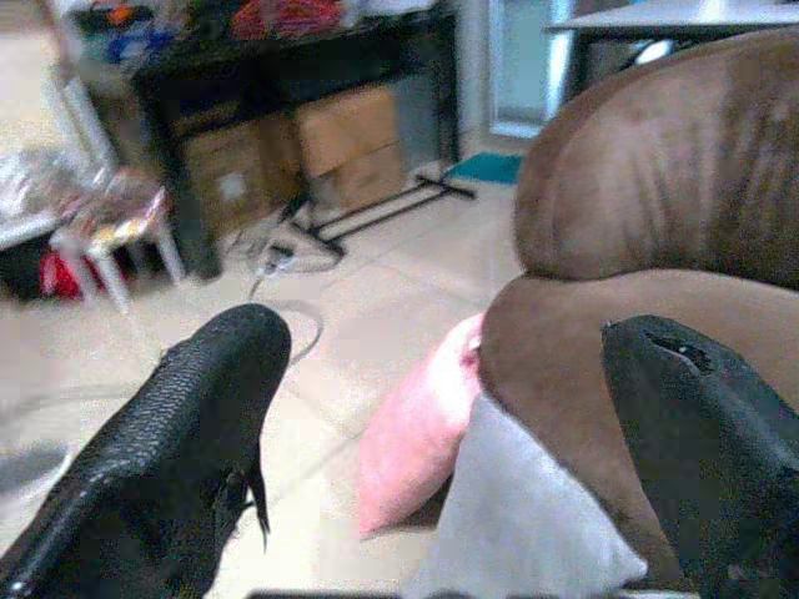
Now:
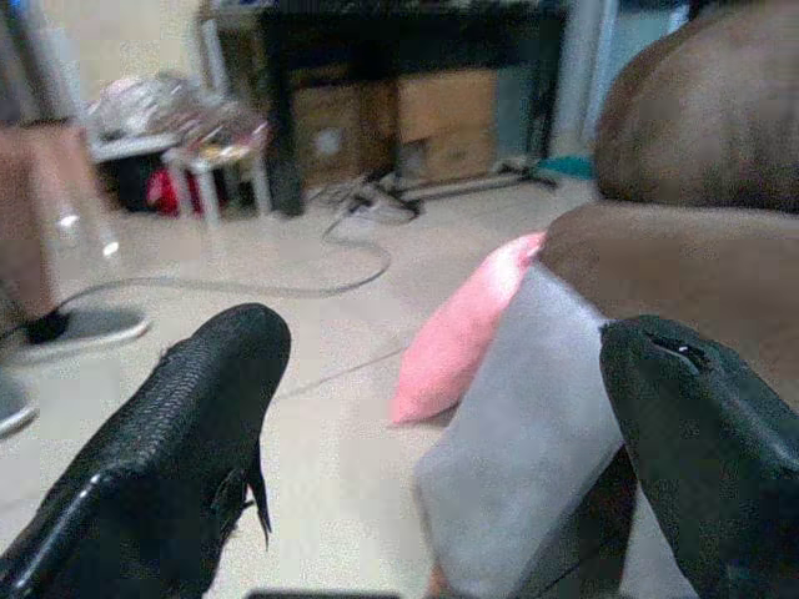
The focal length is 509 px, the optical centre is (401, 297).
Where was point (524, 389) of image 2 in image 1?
[498, 560]
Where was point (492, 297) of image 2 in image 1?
[444, 413]
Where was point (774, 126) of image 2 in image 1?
[683, 193]
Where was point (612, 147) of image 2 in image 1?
[534, 232]
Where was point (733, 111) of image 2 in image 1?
[644, 183]
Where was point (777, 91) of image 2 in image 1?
[680, 159]
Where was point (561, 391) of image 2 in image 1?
[535, 570]
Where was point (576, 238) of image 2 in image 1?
[517, 352]
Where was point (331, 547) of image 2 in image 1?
out of view
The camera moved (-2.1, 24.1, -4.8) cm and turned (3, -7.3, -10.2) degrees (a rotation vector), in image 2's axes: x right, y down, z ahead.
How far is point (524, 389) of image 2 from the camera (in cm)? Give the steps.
Match in image 1: (498, 560)
Lens distortion: small
Corrected for the turn = (498, 560) rotated by (-3, 7.3, 10.2) degrees = (517, 622)
Disparity in y = 622 - 389 = 233 px
Pixels from centre = 622 - 297 = 325 px
Depth = (focal length * move down - pixels from centre * move ahead) / disparity = (509 * 24.1 - 325 * (-4.8)) / 233 = (12266.9 - (-1560)) / 233 = 13826.9 / 233 = 59.3 cm
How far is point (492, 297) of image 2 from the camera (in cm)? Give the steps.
Match in image 1: (444, 413)
Lens distortion: small
Corrected for the turn = (444, 413) rotated by (-3, 7.3, 10.2) degrees = (487, 455)
Disparity in y = 455 - 297 = 158 px
Pixels from centre = 455 - 297 = 158 px
Depth = (focal length * move down - pixels from centre * move ahead) / disparity = (509 * 24.1 - 158 * (-4.8)) / 158 = (12266.9 - (-758.4)) / 158 = 13025.3 / 158 = 82.4 cm
